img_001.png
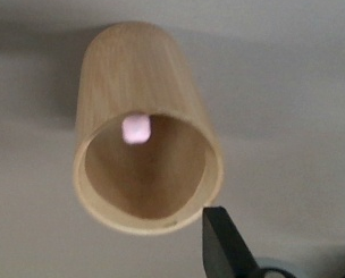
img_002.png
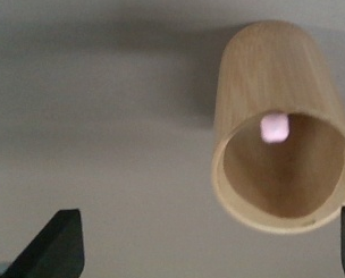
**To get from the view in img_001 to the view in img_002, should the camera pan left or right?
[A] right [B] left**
[B] left

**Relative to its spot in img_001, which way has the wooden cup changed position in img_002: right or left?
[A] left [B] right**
[B] right

